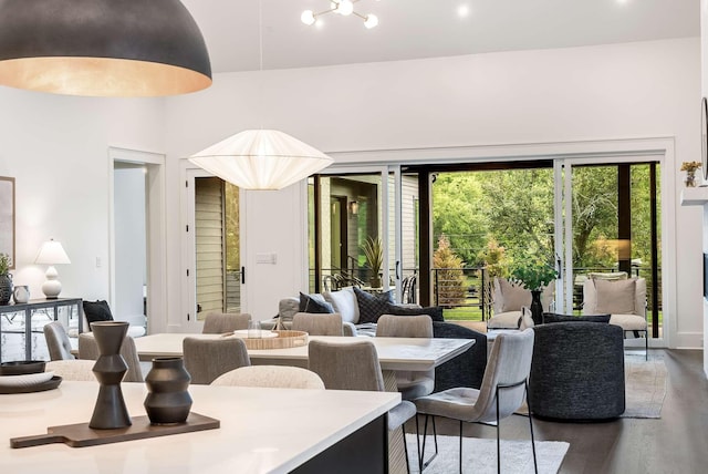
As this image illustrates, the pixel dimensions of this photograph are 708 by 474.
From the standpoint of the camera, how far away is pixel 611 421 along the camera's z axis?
6117 mm

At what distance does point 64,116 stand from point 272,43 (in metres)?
2.55

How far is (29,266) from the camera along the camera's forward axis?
29.6 feet

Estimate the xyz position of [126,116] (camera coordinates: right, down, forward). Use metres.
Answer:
(-2.74, -1.45, 10.77)

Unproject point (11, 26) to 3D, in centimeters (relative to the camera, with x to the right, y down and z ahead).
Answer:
(-81, -50, 213)

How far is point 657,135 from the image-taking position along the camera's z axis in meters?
9.81

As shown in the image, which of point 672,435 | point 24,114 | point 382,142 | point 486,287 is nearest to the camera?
point 672,435

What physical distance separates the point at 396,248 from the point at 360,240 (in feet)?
1.52

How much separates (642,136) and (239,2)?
467 centimetres

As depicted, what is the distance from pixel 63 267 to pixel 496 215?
7.11 meters

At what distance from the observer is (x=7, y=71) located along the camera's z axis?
251 centimetres

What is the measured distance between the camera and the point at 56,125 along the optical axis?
949 cm

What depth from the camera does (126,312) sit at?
12469 mm

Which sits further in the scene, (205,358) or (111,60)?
(205,358)

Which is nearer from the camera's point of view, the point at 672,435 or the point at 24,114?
the point at 672,435

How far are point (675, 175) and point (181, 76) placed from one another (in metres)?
8.21

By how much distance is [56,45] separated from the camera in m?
2.11

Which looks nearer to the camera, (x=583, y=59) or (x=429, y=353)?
(x=429, y=353)

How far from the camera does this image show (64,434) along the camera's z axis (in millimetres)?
2070

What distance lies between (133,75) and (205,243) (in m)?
9.07

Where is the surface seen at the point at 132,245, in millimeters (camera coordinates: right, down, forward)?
(-3122, 117, 12594)

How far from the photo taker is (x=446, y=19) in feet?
32.1

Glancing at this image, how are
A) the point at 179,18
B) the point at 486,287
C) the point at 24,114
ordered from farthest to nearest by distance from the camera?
the point at 486,287, the point at 24,114, the point at 179,18
